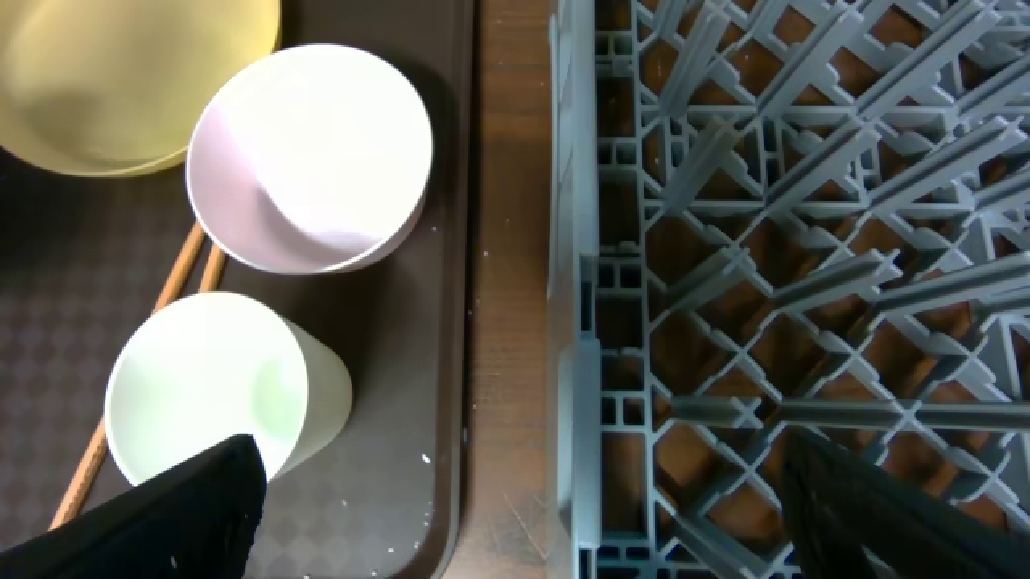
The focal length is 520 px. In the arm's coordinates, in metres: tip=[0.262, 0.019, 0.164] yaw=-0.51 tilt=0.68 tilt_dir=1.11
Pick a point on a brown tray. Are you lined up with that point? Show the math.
Brown tray: pixel (359, 521)
Where the gripper would land if lowered vertically: (523, 443)
Error right in the image ~ -0.081 m
Error up in the image ~ -0.038 m
Image right, in the arm's axes = (cos(yaw), sin(yaw)) = (cos(-0.51), sin(-0.51)) = (0.873, -0.488)
Image up, in the arm's axes = (-sin(yaw), cos(yaw)) = (0.488, 0.873)
Move = error right * image right + error up * image up = -0.081 * (0.873, -0.488) + (-0.038) * (0.488, 0.873) = (-0.089, 0.006) m
New position = tip + move = (0.262, 0.019) + (-0.089, 0.006) = (0.173, 0.025) m
Distance to move = sqrt((-0.089)**2 + 0.006**2) = 0.089 m
Lined up (within 0.02 m)? 0.089 >= 0.02, so no
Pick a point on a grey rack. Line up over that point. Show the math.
Grey rack: pixel (749, 169)
Where the gripper would land if lowered vertically: (523, 443)
Error right in the image ~ 0.120 m
Error up in the image ~ 0.140 m
Image right, in the arm's axes = (cos(yaw), sin(yaw)) = (cos(-0.51), sin(-0.51)) = (0.873, -0.488)
Image up, in the arm's axes = (-sin(yaw), cos(yaw)) = (0.488, 0.873)
Move = error right * image right + error up * image up = 0.120 * (0.873, -0.488) + 0.140 * (0.488, 0.873) = (0.173, 0.064) m
New position = tip + move = (0.262, 0.019) + (0.173, 0.064) = (0.435, 0.083) m
Distance to move = sqrt(0.173**2 + 0.064**2) = 0.184 m
Already lined up (within 0.02 m)? 0.184 >= 0.02, so no
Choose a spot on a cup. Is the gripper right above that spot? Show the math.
Cup: pixel (222, 372)
Where the gripper would land if lowered vertically: (523, 443)
Error right in the image ~ -0.130 m
Error up in the image ~ 0.030 m
Image right, in the arm's axes = (cos(yaw), sin(yaw)) = (cos(-0.51), sin(-0.51)) = (0.873, -0.488)
Image up, in the arm's axes = (-sin(yaw), cos(yaw)) = (0.488, 0.873)
Move = error right * image right + error up * image up = -0.130 * (0.873, -0.488) + 0.030 * (0.488, 0.873) = (-0.099, 0.090) m
New position = tip + move = (0.262, 0.019) + (-0.099, 0.090) = (0.163, 0.109) m
Distance to move = sqrt((-0.099)**2 + 0.090**2) = 0.134 m
Lined up (within 0.02 m)? 0.134 >= 0.02, so no
